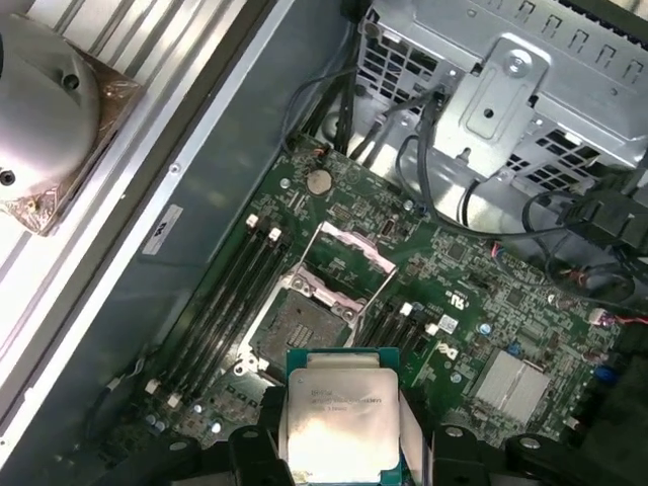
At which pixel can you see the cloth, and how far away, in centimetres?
I can't spot any cloth.

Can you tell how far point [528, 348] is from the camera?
about 31.3 cm

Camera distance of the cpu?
about 15.3 cm

